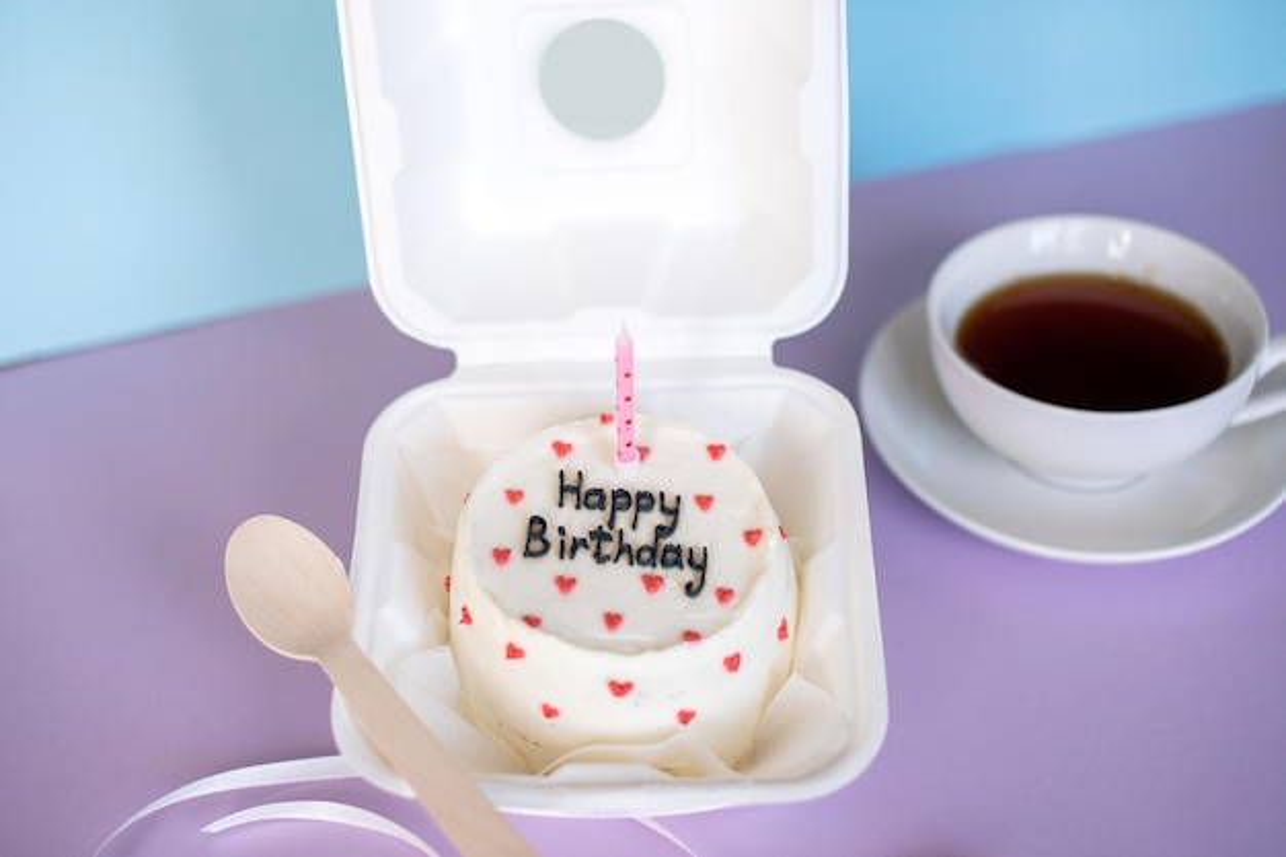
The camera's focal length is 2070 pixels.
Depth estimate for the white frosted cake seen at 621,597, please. 0.574 m
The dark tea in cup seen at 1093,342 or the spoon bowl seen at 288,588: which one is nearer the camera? the spoon bowl
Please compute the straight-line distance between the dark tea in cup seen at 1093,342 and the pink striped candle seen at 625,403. 0.176 m
